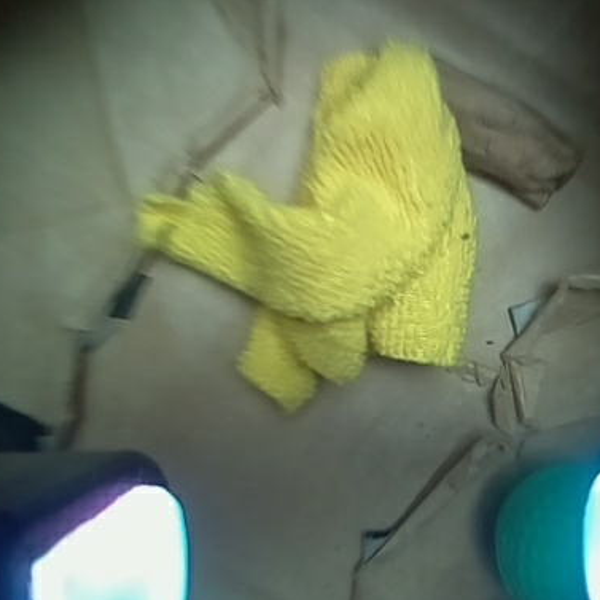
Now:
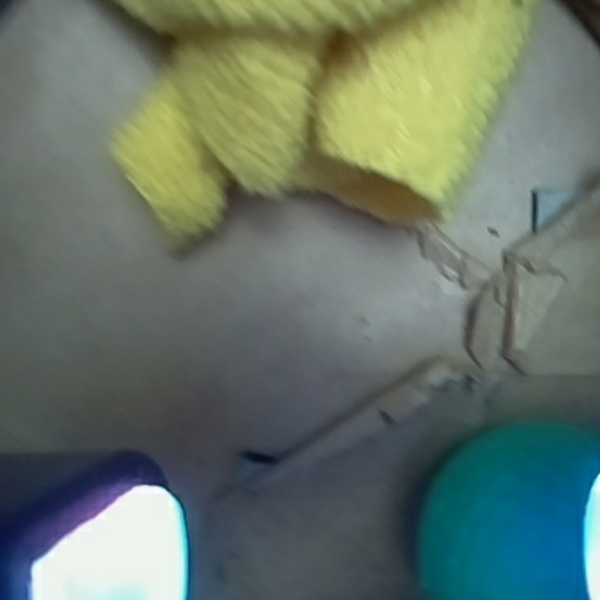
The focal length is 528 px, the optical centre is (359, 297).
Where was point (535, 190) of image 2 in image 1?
[509, 307]
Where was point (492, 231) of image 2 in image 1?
[489, 342]
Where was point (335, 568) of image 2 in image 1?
[446, 596]
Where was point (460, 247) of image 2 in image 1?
[471, 360]
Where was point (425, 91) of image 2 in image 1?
[428, 308]
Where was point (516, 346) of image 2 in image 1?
[526, 416]
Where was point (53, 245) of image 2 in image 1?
[209, 433]
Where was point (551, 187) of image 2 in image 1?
[519, 302]
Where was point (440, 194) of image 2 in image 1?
[452, 361]
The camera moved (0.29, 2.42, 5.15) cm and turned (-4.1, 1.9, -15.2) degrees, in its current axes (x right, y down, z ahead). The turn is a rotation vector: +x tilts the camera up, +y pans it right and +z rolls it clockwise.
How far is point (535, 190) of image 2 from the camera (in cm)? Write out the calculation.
In image 1: (509, 307)
Lens distortion: small
With the camera's turn undone = (509, 307) rotated by (4.1, -1.9, 15.2) degrees = (487, 306)
Disparity in y = 306 - 190 = 116 px
Pixels from centre = 306 - 297 = 9 px
Depth = (focal length × move down - pixels from centre × move ahead) / disparity = (528 × 2.42 - 9 × 5.15) / 116 = (1277.76 - 46.35) / 116 = 1231.41 / 116 = 10.6 cm
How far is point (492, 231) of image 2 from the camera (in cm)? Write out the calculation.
In image 1: (489, 342)
Lens distortion: small
With the camera's turn undone = (489, 342) rotated by (4.1, -1.9, 15.2) degrees = (459, 334)
Disparity in y = 334 - 231 = 103 px
Pixels from centre = 334 - 297 = 37 px
Depth = (focal length × move down - pixels from centre × move ahead) / disparity = (528 × 2.42 - 37 × 5.15) / 103 = (1277.76 - 190.55) / 103 = 1087.21 / 103 = 10.6 cm
